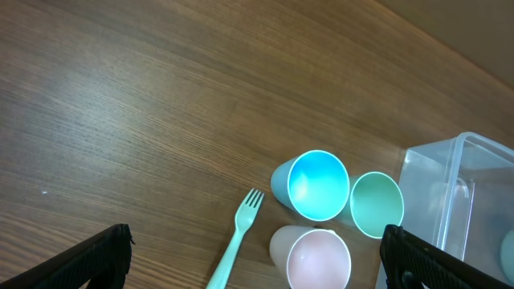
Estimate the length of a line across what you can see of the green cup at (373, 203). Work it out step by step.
Actual size ≈ 7.5 cm
Endpoints: (363, 234), (384, 174)
Apparent size = √((384 − 363)² + (234 − 174)²) = 64 px
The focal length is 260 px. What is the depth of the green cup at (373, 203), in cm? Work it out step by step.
Depth = focal length × actual size / apparent size = 260 × 7.5 / 64 = 30.5 cm
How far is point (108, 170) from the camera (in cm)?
30.0
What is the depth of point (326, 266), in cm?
29.0
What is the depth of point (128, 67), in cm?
32.0
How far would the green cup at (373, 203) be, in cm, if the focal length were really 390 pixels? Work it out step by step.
Depth = focal length × actual size / apparent size = 390 × 7.5 / 64 = 45.7 cm
